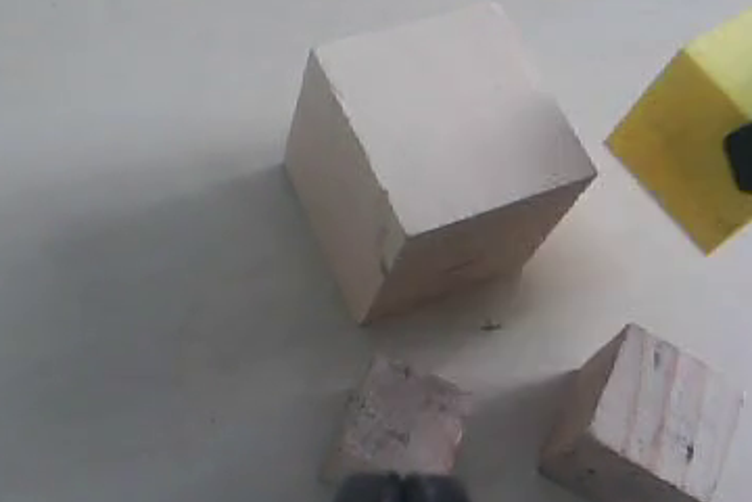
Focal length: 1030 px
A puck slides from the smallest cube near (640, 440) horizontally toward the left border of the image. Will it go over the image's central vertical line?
Yes
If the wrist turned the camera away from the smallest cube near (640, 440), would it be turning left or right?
Left
